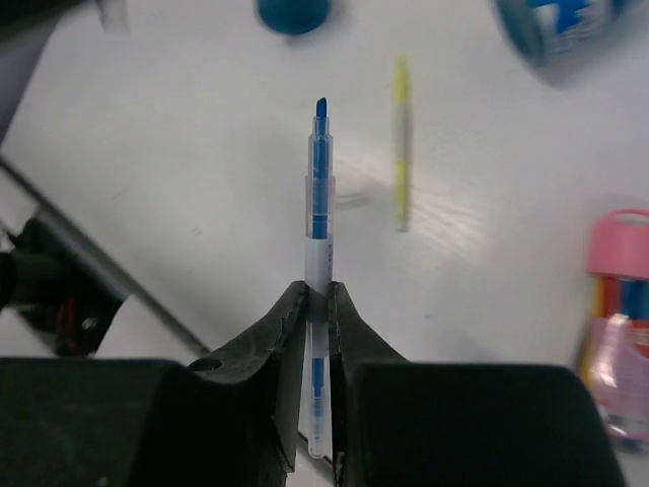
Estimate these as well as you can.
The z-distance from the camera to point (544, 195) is 269 millimetres.
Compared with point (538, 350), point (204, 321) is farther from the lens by 116 millimetres.
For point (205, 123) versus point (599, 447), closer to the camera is point (599, 447).
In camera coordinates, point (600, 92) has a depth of 263 millimetres.
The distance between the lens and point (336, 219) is 331 millimetres.
